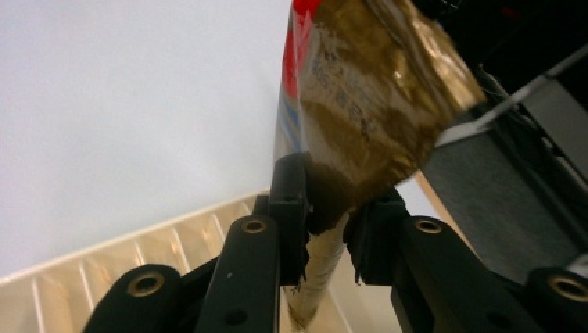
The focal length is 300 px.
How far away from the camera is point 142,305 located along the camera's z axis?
53mm

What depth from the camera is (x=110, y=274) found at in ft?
0.713

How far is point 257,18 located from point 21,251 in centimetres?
35.9

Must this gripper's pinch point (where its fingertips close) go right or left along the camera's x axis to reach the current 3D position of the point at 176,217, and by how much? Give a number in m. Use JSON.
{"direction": "left", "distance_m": 0.107}

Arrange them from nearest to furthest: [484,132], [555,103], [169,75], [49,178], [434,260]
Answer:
1. [434,260]
2. [49,178]
3. [169,75]
4. [555,103]
5. [484,132]

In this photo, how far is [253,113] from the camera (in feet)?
1.090

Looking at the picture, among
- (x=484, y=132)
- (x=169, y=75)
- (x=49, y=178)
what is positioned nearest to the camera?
(x=49, y=178)

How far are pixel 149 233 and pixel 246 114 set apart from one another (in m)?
0.155

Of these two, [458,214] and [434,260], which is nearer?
[434,260]

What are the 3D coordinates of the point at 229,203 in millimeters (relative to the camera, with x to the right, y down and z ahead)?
(-54, 31, 253)

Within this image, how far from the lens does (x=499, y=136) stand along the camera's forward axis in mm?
1591

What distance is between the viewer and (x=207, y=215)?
0.857 feet

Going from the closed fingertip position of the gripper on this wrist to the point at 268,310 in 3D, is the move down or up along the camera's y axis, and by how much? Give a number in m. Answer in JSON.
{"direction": "down", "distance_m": 0.017}

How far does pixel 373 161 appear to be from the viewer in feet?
0.221

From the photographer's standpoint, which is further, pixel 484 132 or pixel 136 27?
pixel 484 132

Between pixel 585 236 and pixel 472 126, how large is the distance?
2.407 ft

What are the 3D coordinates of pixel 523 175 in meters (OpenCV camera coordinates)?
(1.151, 0.047, 1.496)

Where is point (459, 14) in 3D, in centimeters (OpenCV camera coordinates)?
(87.3, -79.7, 157.2)

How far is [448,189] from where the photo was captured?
1288 millimetres

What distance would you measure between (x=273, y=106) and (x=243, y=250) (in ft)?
0.972

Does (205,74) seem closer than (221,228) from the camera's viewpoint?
No

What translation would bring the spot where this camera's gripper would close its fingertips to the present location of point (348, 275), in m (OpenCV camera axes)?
(0.042, 0.094, 0.165)

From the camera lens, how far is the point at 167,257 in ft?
0.764

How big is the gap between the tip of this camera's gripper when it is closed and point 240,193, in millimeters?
181

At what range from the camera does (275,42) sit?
15.73 inches

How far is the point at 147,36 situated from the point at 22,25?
0.109 metres

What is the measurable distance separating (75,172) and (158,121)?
0.270ft
